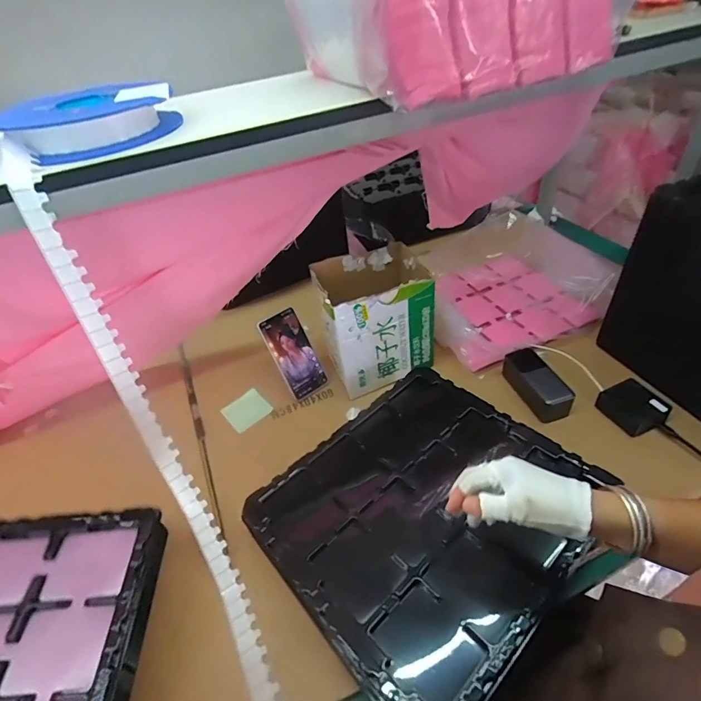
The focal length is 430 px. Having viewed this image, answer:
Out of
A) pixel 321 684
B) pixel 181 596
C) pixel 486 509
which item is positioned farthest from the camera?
pixel 181 596

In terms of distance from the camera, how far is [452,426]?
2.123 feet

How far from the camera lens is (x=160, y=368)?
2.955 feet

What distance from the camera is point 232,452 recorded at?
753mm

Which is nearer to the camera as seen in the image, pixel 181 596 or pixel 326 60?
pixel 326 60

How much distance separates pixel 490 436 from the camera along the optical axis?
2.040ft

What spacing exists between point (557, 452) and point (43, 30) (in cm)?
171.4

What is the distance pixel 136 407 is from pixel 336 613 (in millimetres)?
348

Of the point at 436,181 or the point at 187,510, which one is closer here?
the point at 187,510

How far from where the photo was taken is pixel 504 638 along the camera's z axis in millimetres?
427

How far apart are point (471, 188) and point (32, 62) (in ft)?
4.666

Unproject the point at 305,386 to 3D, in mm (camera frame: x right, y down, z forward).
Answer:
(-84, 68, 796)

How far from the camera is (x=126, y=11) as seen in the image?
108.8 centimetres

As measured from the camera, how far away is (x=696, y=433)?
0.645 m

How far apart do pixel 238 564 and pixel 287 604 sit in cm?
9.1

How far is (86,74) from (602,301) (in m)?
1.617

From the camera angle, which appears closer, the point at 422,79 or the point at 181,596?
the point at 422,79

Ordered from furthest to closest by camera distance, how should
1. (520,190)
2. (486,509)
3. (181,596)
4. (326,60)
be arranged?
1. (520,190)
2. (181,596)
3. (326,60)
4. (486,509)

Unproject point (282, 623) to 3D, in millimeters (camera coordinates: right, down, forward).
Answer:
(-82, 329, 515)

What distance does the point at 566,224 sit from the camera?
3.953 feet

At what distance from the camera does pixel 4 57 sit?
4.313 ft

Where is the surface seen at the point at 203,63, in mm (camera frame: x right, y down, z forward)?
(-393, -768, 1141)

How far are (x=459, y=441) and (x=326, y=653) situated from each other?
1.043 feet
